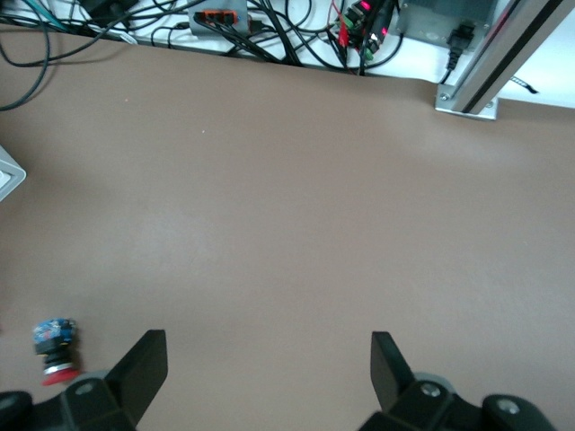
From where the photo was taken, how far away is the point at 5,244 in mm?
499

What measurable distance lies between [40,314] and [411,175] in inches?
21.17

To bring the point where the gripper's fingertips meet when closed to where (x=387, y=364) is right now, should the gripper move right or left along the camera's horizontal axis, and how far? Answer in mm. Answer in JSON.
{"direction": "right", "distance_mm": 45}

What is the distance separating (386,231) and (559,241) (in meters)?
0.214

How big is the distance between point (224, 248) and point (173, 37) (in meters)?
0.355

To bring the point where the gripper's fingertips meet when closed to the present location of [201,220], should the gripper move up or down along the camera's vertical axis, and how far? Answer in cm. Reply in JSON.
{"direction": "up", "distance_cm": 6.1}

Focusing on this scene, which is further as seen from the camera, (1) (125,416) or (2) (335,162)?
(2) (335,162)

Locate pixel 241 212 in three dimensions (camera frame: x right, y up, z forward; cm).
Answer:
(-6.7, 1.0, 47.8)

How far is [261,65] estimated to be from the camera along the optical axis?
52.4 centimetres

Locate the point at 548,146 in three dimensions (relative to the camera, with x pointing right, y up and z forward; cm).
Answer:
(34.5, 9.7, 46.0)

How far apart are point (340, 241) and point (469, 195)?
0.594 ft

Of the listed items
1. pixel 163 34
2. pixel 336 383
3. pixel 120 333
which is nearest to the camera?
pixel 336 383

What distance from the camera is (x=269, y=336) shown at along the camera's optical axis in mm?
439

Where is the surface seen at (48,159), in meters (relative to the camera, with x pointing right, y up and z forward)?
(-0.366, 0.091, 0.523)

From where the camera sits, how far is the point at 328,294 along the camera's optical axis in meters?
0.444

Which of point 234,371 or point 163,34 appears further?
point 163,34

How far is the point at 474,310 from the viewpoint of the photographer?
425 mm

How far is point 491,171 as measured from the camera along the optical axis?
0.459 metres

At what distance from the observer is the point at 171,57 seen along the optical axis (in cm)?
54.3

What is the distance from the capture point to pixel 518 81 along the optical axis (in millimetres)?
486

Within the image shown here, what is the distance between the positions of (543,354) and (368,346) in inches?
8.00

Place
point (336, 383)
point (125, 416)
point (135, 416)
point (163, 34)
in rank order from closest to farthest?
point (125, 416) → point (135, 416) → point (336, 383) → point (163, 34)

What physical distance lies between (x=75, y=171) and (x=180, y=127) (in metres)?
0.170

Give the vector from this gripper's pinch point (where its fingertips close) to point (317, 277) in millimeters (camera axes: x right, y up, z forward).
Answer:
(45, -13, 285)

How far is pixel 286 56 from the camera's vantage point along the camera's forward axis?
20.68 inches

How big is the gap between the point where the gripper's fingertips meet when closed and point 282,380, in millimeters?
295
